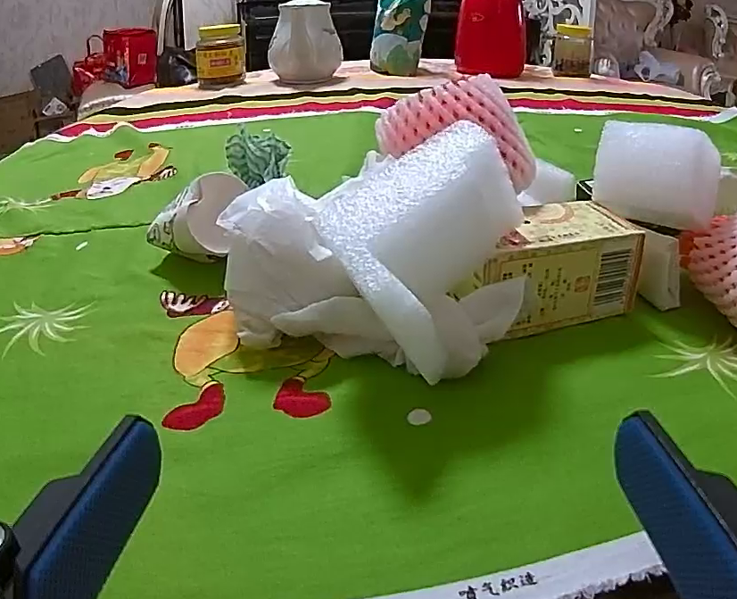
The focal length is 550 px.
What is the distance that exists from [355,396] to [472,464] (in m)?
0.06

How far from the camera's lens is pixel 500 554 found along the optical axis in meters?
0.17

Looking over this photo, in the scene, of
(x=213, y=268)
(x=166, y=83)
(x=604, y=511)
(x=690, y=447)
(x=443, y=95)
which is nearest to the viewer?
(x=604, y=511)

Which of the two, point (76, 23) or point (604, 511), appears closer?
point (604, 511)

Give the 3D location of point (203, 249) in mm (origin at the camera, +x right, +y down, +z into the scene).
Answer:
(-98, -29, 316)

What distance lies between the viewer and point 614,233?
261 mm

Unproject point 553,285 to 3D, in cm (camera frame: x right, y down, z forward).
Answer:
(9.2, -0.6, 26.2)

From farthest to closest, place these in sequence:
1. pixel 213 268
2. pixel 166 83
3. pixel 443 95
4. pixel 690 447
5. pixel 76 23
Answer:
pixel 76 23
pixel 166 83
pixel 213 268
pixel 443 95
pixel 690 447

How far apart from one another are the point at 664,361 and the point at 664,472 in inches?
7.48

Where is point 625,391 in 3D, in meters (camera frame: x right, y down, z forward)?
(0.118, 0.044, 0.232)

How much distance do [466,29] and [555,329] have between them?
852mm

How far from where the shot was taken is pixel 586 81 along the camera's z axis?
3.125ft

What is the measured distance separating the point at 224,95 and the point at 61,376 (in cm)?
68.6

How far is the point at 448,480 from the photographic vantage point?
19.5 centimetres

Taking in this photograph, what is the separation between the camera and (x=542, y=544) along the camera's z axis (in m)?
0.17

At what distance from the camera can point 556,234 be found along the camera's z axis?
0.855ft

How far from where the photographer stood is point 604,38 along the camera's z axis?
116.92 inches

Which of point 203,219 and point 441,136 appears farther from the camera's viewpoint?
point 203,219

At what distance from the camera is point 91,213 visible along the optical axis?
0.42 m

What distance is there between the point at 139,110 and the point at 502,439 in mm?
760

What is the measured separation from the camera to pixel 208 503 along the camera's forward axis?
18.8 centimetres

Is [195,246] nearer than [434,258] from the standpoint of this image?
No

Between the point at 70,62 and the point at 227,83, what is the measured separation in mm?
3337
